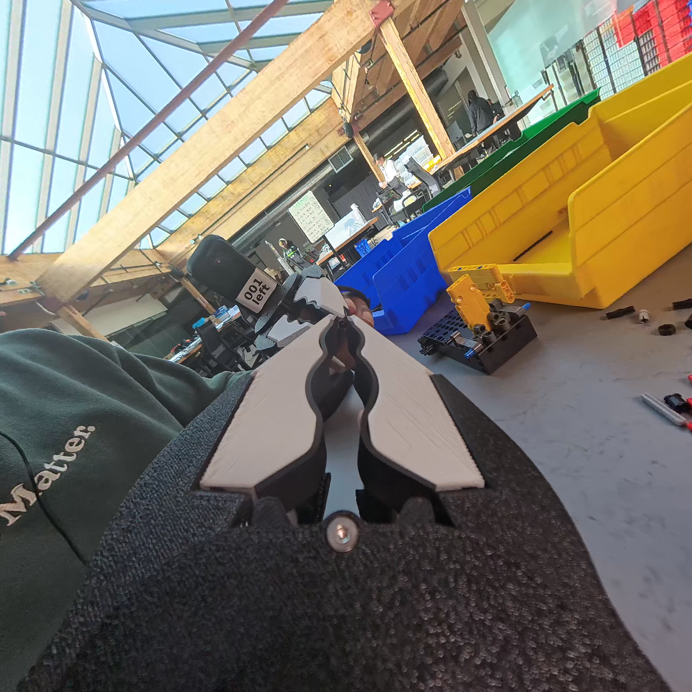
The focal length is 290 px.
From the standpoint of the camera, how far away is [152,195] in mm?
4611

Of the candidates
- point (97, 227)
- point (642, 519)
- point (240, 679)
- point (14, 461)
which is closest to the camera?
point (240, 679)

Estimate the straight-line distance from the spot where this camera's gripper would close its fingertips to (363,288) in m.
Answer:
0.489

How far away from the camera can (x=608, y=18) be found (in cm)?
328.4

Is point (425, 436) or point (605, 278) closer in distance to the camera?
point (425, 436)

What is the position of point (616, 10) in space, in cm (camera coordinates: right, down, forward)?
(296.9, -369.0, 319.1)

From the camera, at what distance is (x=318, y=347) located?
0.353 ft

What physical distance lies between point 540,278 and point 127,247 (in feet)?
20.151

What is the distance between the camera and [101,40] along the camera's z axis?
13.278ft

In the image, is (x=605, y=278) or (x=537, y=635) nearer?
(x=537, y=635)

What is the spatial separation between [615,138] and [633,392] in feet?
1.350

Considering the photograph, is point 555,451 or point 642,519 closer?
point 642,519

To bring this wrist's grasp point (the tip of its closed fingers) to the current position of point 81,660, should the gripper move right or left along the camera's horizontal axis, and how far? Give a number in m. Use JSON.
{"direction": "left", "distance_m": 0.036}

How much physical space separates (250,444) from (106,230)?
246.47 inches

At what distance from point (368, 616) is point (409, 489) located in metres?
0.027

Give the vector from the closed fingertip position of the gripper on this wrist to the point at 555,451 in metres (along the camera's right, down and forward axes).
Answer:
(0.125, 0.077, 0.020)

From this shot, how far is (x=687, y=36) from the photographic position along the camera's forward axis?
293.4 cm

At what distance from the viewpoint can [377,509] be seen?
211mm

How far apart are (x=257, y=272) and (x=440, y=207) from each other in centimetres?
42.7

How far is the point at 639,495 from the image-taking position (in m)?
0.135

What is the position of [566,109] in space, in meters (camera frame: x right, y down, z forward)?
(0.417, -0.449, 0.550)

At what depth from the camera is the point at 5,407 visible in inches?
9.13

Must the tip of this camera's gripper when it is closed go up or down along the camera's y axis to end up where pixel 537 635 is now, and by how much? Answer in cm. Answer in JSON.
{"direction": "down", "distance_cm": 5.5}

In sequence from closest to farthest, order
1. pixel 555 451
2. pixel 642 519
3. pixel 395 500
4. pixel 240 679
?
pixel 240 679 → pixel 395 500 → pixel 642 519 → pixel 555 451

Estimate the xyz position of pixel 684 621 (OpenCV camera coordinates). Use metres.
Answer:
(0.119, 0.096, 0.102)

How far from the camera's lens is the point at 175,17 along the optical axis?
4.238 metres

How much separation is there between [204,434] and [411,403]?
2.22 inches
